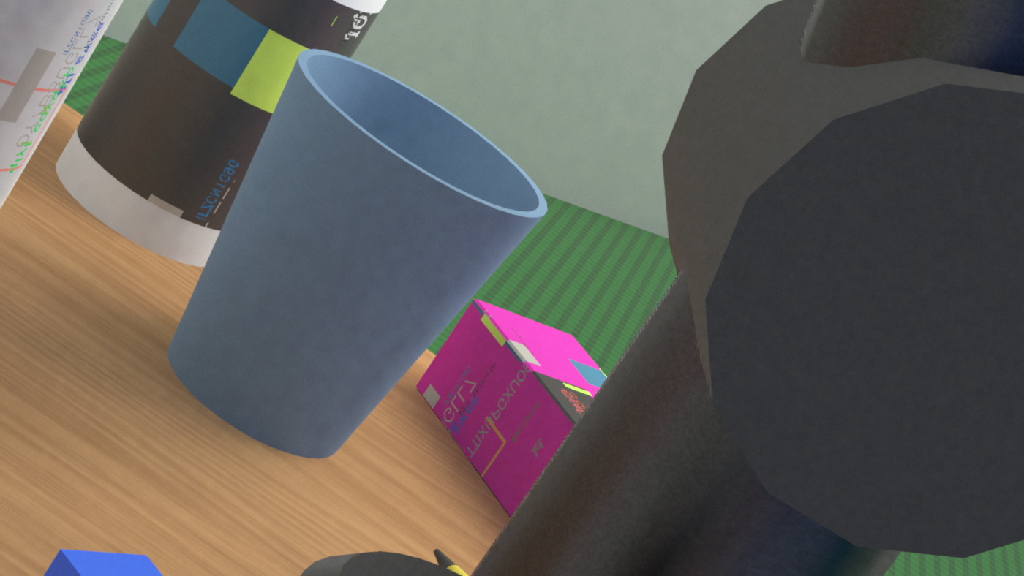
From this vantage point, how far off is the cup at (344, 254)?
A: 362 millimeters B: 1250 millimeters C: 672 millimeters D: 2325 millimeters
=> C
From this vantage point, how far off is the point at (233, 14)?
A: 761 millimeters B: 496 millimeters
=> A
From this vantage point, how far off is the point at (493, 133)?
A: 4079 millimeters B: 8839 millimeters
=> A
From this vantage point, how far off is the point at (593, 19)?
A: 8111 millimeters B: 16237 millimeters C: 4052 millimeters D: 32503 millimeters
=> C
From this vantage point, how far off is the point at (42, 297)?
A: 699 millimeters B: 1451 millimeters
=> A
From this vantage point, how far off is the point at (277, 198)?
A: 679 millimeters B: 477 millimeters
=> A
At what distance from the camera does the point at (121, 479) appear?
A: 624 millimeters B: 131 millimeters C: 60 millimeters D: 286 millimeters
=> A
